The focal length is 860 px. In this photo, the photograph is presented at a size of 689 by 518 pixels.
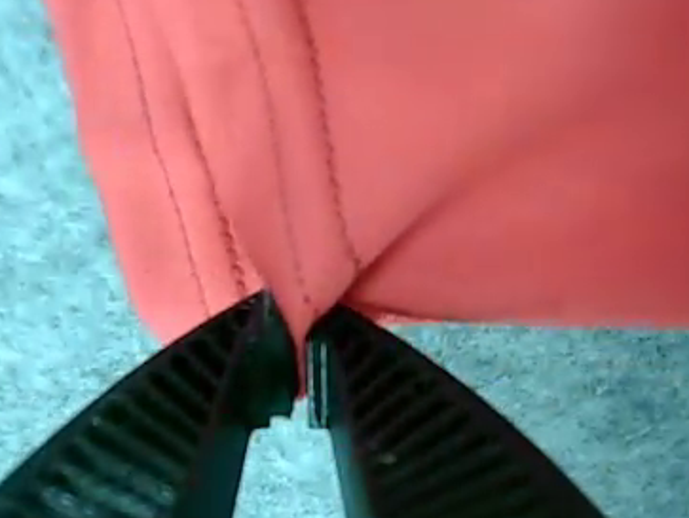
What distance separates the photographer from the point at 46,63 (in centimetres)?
12.6

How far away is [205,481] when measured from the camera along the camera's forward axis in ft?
0.313

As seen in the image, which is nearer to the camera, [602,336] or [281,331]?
[281,331]

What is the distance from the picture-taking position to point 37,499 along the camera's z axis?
0.292 feet

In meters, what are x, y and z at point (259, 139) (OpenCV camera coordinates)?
(-0.013, -0.018, 0.126)

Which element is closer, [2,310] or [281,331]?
[281,331]

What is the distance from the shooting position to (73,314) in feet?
0.507

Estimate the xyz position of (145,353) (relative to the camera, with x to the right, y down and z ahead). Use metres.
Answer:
(-0.036, 0.017, 0.160)

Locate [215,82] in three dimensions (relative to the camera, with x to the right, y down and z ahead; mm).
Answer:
(-18, -25, 121)

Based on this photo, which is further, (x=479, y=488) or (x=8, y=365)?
(x=8, y=365)

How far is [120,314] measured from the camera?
6.09 inches

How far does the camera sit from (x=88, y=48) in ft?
0.394

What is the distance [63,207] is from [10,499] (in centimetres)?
6.3

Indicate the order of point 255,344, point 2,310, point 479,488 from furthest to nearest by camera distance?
1. point 2,310
2. point 255,344
3. point 479,488

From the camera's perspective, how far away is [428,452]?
0.319 ft

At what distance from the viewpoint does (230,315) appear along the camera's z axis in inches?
4.83

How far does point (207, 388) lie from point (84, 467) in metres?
0.019

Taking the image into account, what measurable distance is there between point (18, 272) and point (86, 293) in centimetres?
1.2

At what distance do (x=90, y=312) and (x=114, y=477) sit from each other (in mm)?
67

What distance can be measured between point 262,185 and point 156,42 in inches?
1.02

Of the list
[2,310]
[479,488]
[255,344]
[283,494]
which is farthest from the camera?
[283,494]

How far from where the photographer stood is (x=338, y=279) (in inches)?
5.33

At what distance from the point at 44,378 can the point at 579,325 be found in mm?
97
